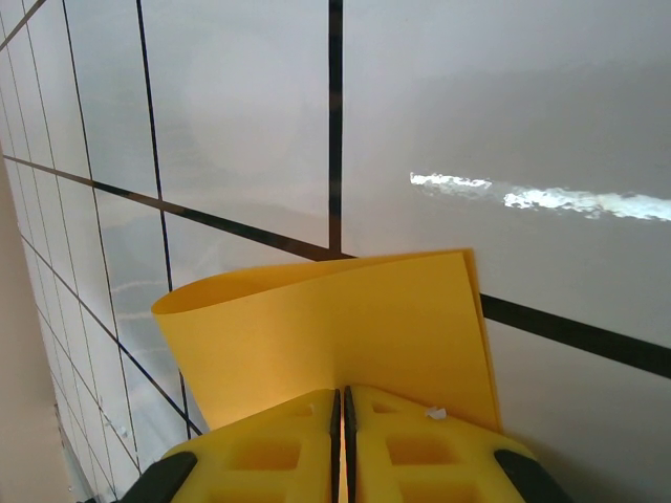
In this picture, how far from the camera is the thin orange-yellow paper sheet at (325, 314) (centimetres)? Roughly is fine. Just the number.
9
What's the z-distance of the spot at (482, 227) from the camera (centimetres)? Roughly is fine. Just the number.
7
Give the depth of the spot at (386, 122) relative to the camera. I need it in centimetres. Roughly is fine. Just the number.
8
